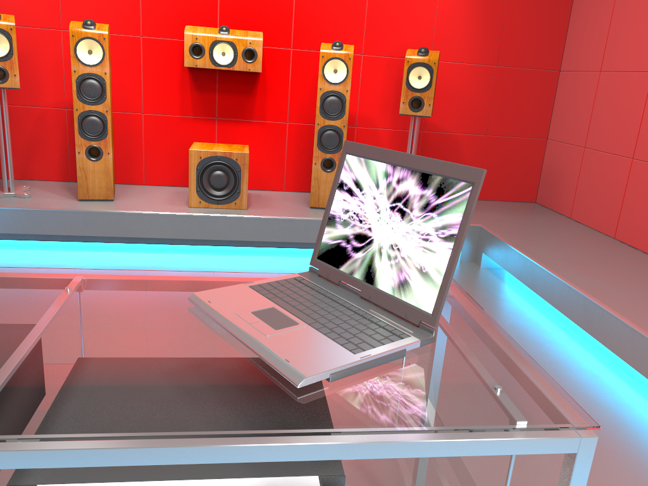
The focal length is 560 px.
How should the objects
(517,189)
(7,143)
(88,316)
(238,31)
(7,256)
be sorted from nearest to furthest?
(88,316) → (7,256) → (7,143) → (238,31) → (517,189)

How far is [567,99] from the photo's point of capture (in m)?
4.06

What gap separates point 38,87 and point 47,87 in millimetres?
55

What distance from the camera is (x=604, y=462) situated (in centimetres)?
176

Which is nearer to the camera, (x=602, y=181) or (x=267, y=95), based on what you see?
(x=602, y=181)

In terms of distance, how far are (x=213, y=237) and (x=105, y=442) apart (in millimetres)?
2773

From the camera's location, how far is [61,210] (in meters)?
3.20

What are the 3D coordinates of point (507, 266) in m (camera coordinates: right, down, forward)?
(1.05, 0.13, 3.20)

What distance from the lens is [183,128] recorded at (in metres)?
3.92

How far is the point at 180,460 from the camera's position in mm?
651

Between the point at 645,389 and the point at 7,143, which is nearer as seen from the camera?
the point at 645,389

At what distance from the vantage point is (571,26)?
13.3 ft

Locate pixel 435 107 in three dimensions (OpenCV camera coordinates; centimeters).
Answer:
(82, -99, 412)

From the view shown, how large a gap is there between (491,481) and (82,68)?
2.98m

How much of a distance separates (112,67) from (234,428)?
3.63 m

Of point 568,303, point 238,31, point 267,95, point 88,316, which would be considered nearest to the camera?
point 88,316

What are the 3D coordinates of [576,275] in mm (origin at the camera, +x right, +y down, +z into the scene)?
(1235, 159, 2742)

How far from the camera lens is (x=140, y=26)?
3.70m

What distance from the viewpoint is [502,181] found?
4.36 meters

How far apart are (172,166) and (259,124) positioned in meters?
0.69

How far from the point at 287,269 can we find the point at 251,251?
14.8 inches

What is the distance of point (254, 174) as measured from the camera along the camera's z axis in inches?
161

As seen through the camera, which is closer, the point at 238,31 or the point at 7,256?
the point at 7,256
